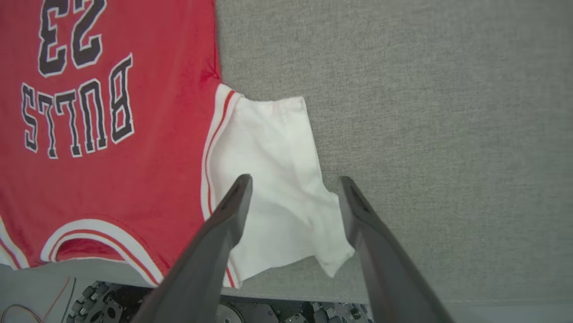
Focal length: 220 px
**Give the 3D distance separating the spot at pixel x=386, y=45 and the spot at pixel x=136, y=98. Measure in centimeters. Digits only.**
18.3

**Could you estimate how far the spot at pixel x=441, y=53 is from the camera (centimeters)? Digits only.**
12.9

**What depth does the camera see the spot at pixel x=386, y=45 at (centimeters)? Digits only.**
13.4

**Pick the farther one: the spot at pixel x=417, y=150 or the spot at pixel x=65, y=147.**
spot at pixel x=65, y=147

**is the spot at pixel x=136, y=98 behind the spot at pixel x=450, y=103 depth-wise
Yes or no?**
Yes.

**Could you estimate how far the spot at pixel x=481, y=80 is from the camera (centimeters)? Digits only.**
12.6

